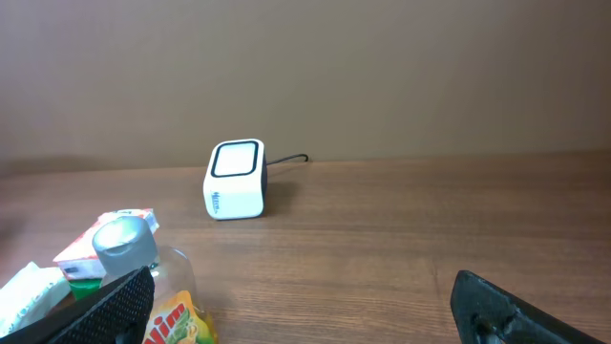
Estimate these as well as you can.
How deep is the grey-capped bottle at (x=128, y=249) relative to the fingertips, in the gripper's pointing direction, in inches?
2.6 in in the pointing direction.
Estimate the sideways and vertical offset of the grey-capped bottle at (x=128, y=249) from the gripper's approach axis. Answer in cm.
Move the gripper 9.9 cm to the left and 4.1 cm down.
